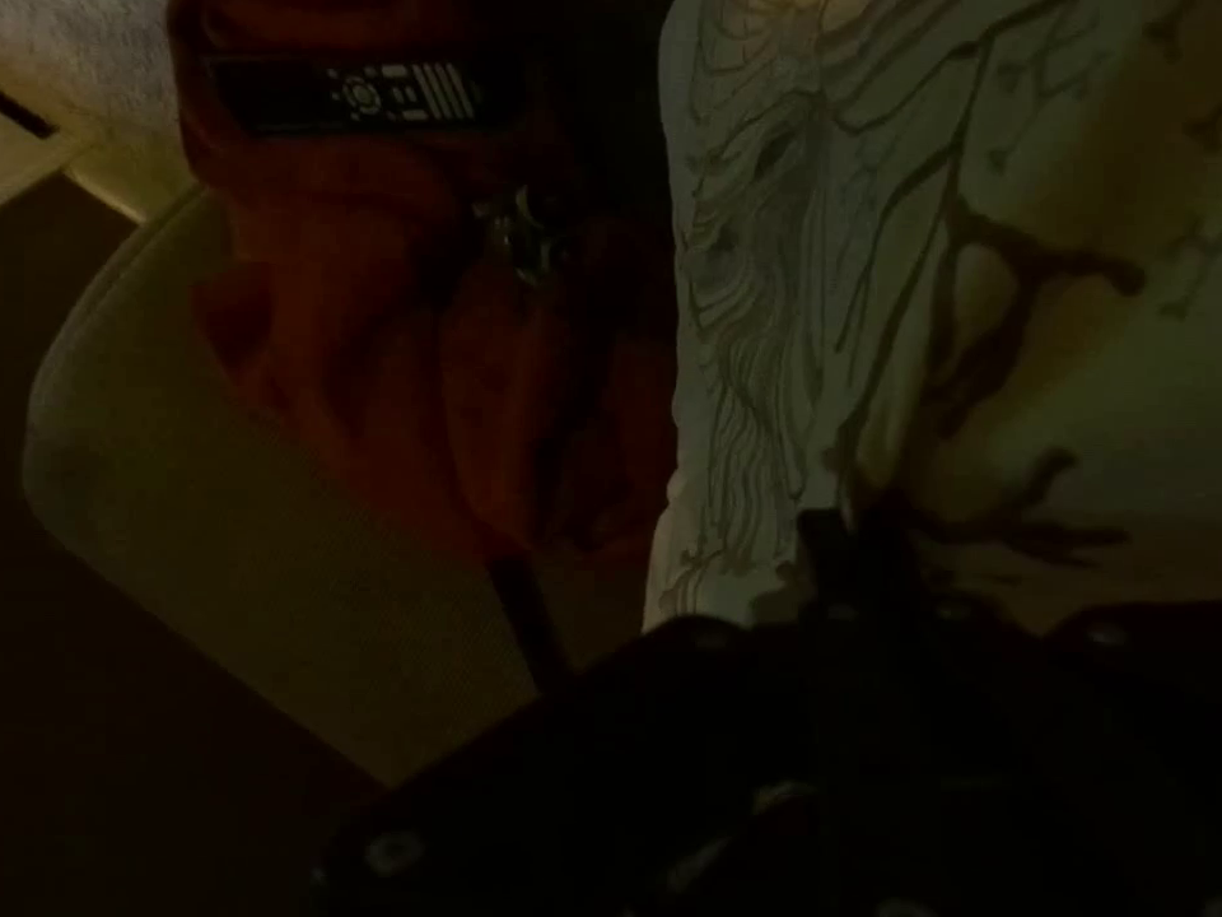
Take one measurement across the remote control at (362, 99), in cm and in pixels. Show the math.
Physical span ≈ 4.7 cm
Opposite edges: (362, 63), (363, 133)
Span in the image = √((363 − 362)² + (133 − 63)²) = 70 px
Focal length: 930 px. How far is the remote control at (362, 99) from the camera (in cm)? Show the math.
Depth = focal length × physical span ÷ span in the image = 930 × 4.7 ÷ 70 = 62.4 cm
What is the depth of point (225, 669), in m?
0.836
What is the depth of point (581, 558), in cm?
73.6
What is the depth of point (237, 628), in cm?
79.7
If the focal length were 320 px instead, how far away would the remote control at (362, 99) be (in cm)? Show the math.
Depth = focal length × physical span ÷ span in the image = 320 × 4.7 ÷ 70 = 21.5 cm
